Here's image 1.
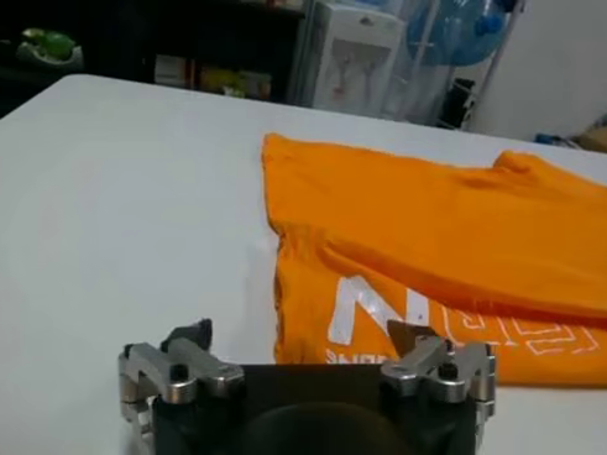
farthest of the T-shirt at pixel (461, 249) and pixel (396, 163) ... pixel (396, 163)
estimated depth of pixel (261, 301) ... 258 mm
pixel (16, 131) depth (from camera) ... 379 mm
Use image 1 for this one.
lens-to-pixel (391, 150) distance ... 545 mm
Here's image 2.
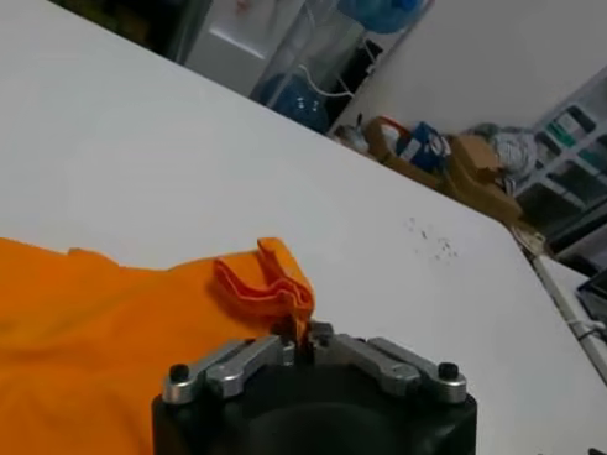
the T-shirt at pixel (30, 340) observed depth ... 227 mm
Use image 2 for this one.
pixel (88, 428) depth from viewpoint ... 238 mm
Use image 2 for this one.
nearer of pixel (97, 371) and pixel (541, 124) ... pixel (97, 371)
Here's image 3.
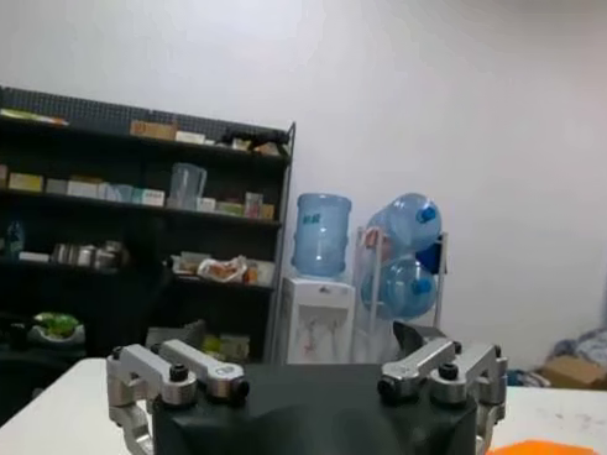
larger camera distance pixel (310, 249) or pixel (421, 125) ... pixel (421, 125)
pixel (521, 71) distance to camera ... 2512 mm
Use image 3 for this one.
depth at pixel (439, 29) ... 2415 mm
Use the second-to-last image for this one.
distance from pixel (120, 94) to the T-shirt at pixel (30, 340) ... 304 mm
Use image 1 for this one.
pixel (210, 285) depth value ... 260 mm
